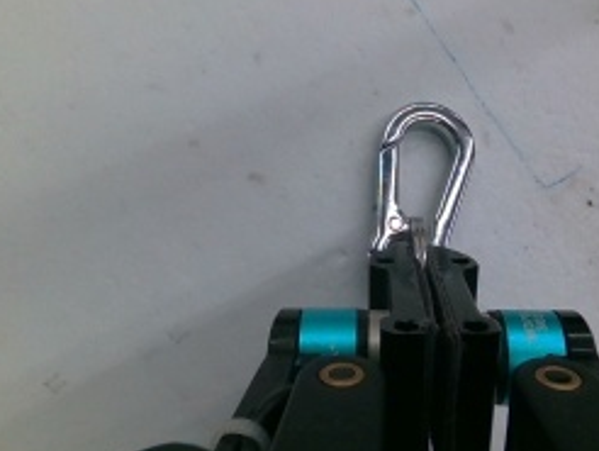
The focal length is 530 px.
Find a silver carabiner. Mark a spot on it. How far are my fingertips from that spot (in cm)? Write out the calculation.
Where the fingertips would meet: pixel (412, 300), depth: about 11.4 cm
Silver carabiner: pixel (429, 115), depth: about 13.4 cm
Ahead = object depth - fingertip depth = 13.4 - 11.4 = 2.0 cm
Right of the fingertips: about 0.6 cm
Down from the fingertips: about -4.5 cm
Straight-line distance = sqrt(ahead^2 + right^2 + down^2) = sqrt(2.0^2 + 0.6^2 + (-4.5)^2) = 5.0 cm
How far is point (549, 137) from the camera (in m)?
0.140
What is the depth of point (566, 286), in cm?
13.3
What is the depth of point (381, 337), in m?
0.081
